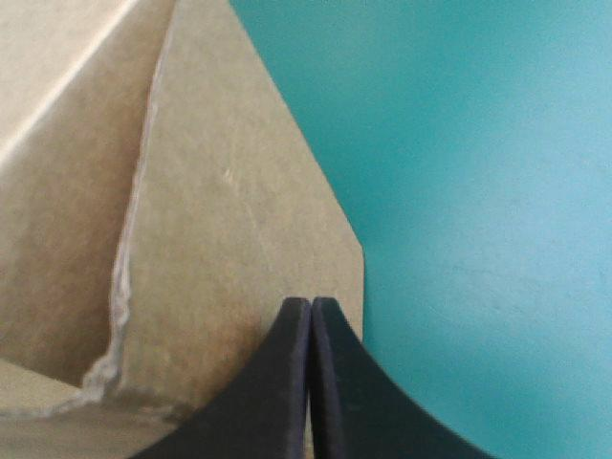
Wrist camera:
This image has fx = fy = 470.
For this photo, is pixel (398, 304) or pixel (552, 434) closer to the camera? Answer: pixel (552, 434)
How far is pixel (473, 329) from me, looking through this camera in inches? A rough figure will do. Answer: roughly 9 in
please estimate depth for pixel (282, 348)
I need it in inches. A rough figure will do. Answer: roughly 4 in
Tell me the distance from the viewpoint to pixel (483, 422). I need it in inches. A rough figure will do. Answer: roughly 9 in
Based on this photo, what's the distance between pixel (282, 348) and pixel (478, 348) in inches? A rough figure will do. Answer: roughly 7 in
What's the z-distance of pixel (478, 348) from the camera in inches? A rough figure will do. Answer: roughly 9 in
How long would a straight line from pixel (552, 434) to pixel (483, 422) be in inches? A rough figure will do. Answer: roughly 1 in
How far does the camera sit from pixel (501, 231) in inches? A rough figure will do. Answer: roughly 9 in
